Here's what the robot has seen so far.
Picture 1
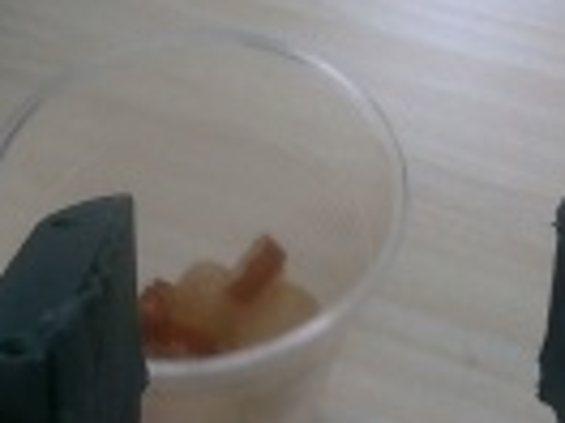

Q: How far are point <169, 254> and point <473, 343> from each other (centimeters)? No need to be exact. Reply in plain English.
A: Approximately 8 cm.
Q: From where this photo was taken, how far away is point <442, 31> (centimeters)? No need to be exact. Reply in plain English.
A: I'd estimate 31 cm.
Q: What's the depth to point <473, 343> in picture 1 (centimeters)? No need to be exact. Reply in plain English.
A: It's about 24 cm away.
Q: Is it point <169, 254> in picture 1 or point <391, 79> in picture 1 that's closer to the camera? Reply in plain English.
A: It's point <169, 254> in picture 1.
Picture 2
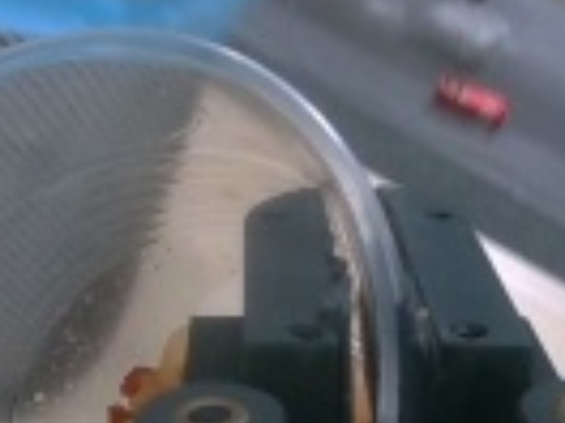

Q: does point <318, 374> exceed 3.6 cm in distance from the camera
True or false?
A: true
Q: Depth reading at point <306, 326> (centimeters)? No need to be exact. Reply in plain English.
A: Around 8 cm.
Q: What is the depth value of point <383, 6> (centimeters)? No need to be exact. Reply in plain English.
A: Looks like 205 cm.
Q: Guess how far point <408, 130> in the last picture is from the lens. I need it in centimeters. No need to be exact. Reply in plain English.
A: About 172 cm.
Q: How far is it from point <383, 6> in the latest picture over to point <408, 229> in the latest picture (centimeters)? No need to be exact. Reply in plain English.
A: Around 202 cm.
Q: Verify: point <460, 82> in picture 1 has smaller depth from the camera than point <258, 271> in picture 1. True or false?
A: false
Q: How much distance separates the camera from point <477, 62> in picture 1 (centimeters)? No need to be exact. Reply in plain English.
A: 31 cm from the camera.
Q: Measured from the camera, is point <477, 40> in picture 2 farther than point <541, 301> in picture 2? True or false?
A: true
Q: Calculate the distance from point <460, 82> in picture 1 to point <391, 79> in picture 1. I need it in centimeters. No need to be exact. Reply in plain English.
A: Looks like 2 cm.
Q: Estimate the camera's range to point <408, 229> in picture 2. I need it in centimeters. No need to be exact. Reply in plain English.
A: I'd say 10 cm.
